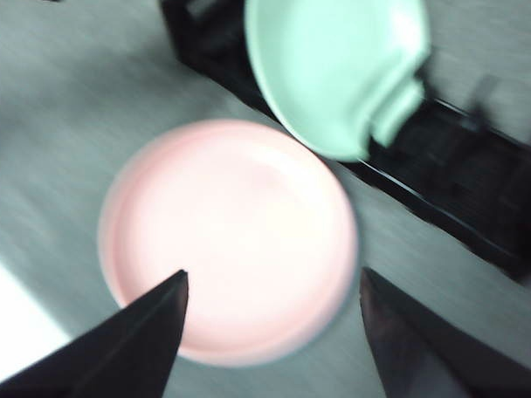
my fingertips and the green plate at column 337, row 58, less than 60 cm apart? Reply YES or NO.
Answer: YES
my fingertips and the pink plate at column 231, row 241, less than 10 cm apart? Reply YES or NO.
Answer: NO
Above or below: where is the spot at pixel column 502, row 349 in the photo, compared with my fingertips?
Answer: below
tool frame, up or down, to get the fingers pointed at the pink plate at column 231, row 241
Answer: down
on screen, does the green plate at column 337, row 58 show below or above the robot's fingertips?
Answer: above
